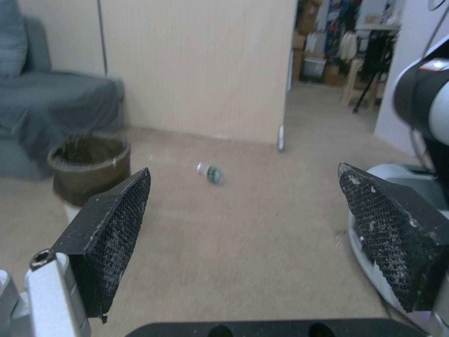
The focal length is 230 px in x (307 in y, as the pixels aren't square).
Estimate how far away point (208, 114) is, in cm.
162.2
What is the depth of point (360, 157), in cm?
157.1
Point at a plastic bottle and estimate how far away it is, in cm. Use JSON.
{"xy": [211, 172], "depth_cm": 115.3}
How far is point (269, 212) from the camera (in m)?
1.00
